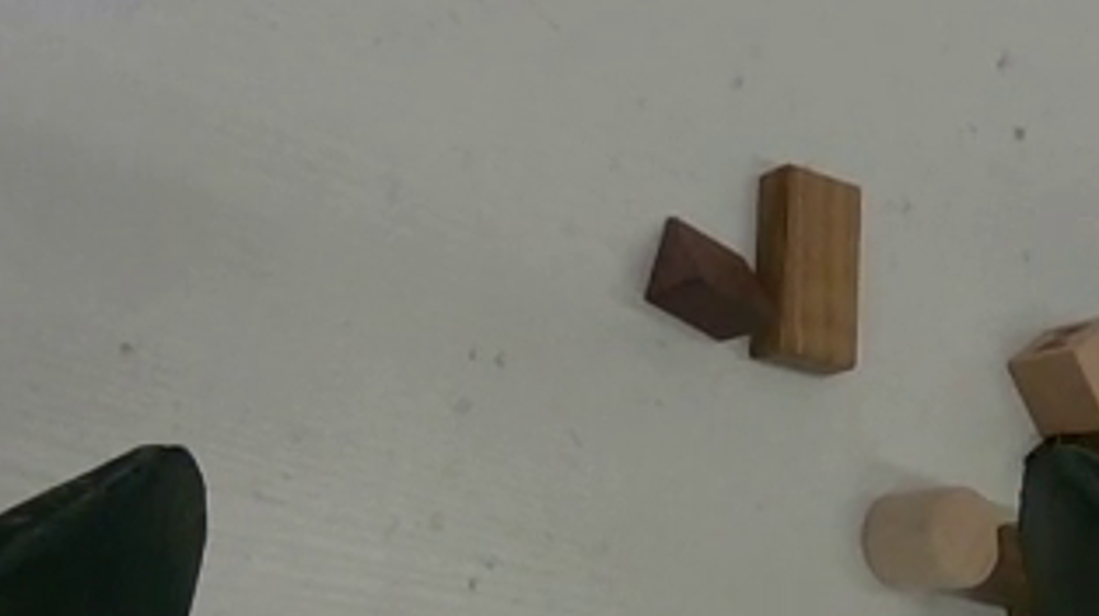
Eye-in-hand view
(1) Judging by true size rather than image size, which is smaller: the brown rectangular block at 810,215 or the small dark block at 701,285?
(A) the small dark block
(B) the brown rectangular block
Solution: A
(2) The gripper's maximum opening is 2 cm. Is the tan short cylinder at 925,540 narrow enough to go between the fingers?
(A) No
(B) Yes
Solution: A
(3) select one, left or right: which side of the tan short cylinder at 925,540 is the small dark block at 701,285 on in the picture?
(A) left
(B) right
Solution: A
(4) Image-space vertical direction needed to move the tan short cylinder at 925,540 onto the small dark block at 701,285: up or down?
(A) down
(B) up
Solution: B
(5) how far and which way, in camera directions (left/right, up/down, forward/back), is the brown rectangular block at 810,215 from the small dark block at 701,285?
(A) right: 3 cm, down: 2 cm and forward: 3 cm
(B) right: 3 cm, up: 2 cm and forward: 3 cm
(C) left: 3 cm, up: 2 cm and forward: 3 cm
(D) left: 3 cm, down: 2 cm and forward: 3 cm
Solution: B
